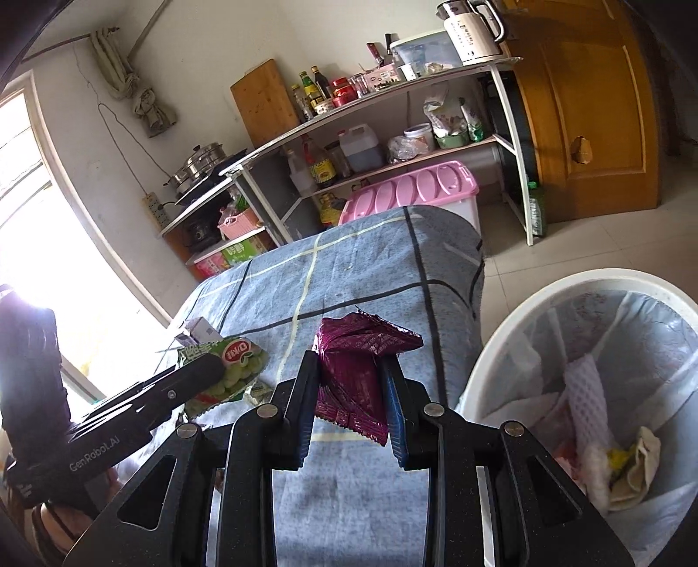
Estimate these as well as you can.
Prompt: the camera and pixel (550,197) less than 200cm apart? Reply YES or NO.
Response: YES

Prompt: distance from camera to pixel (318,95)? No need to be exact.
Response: 101cm

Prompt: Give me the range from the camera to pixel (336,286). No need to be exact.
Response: 34cm

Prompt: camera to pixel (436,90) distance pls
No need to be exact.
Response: 77cm

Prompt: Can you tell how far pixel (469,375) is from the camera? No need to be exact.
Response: 20cm

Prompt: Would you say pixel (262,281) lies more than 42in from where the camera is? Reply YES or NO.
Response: NO

